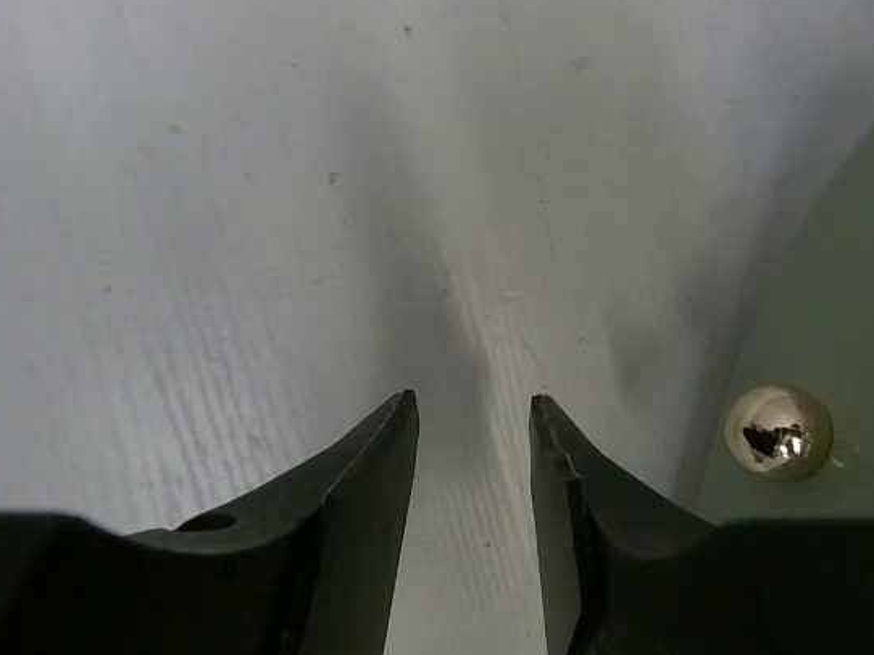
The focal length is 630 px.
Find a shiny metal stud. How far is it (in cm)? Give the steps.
Location: (776, 425)
Edges: (726, 433), (831, 433)
Size in the image = 831 - 726 = 105 px
Physical size: about 2.3 cm
Distance = focal length * physical size / size in the image = 630 * 2.3 / 105 = 13.8 cm
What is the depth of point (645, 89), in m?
0.19
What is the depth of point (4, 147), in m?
0.16
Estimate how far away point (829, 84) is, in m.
0.20
